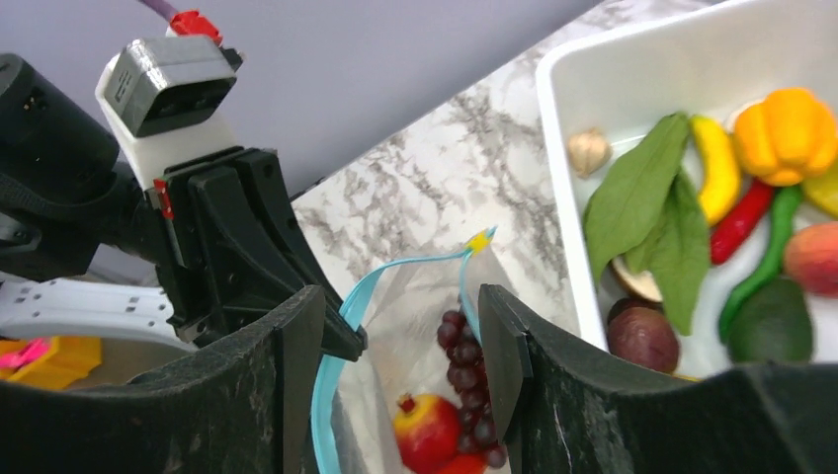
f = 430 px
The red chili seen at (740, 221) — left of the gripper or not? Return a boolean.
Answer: False
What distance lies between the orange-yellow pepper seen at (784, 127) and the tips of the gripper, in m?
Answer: 0.428m.
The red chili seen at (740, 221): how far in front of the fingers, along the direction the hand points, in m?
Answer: 0.193m.
